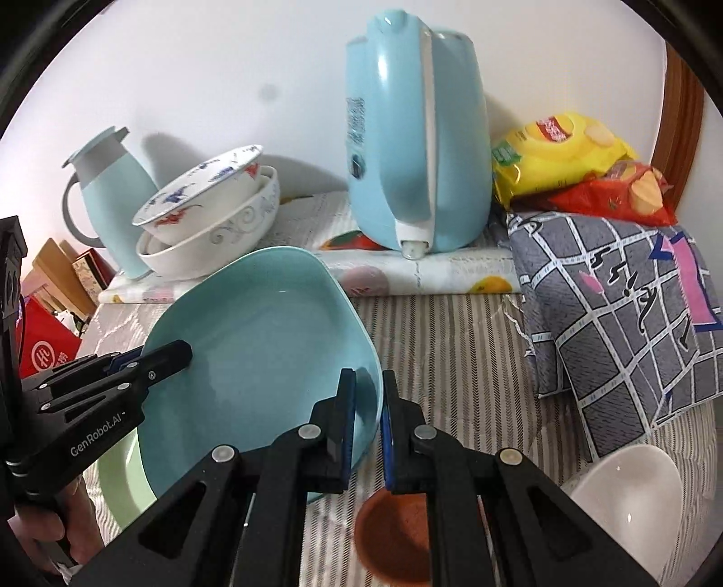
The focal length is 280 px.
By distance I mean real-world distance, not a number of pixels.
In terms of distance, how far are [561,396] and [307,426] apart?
0.186 m

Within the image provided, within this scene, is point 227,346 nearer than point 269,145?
Yes

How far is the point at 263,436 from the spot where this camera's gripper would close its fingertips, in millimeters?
68

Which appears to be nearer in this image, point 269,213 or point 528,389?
point 528,389

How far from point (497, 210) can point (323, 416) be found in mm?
272

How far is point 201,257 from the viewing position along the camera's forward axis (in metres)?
0.231

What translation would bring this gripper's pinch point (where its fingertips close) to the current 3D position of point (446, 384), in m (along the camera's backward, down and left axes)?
(-0.058, 0.019, -0.055)

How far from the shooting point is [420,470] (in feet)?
0.218

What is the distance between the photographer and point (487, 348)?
198mm

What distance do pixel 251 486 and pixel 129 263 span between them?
0.432 m

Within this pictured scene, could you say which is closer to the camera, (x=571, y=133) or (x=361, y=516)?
(x=361, y=516)

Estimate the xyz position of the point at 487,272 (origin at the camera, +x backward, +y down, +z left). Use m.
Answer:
(-0.205, -0.028, -0.095)

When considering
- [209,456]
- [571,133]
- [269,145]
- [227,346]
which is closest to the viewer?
[209,456]

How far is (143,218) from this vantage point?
24.2 centimetres

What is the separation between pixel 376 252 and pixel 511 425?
184 mm

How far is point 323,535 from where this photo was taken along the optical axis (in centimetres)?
13.5

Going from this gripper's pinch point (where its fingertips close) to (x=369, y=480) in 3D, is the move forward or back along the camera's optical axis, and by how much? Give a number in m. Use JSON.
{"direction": "forward", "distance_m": 0.027}

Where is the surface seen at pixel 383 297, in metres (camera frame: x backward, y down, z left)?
(-0.241, -0.009, -0.014)

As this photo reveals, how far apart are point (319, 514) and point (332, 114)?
15.86 inches

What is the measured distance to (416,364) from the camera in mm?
201

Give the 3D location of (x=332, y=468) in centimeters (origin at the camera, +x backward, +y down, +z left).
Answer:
(-6.7, 4.4, 1.0)

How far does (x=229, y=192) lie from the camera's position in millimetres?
231

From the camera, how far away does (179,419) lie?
0.136 m

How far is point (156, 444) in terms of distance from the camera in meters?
0.117

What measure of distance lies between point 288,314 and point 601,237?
0.235 m

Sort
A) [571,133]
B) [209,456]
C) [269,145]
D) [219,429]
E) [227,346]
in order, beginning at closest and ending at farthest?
1. [209,456]
2. [219,429]
3. [227,346]
4. [571,133]
5. [269,145]

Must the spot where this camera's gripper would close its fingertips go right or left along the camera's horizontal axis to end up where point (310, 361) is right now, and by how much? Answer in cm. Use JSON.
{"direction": "left", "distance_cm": 3.2}
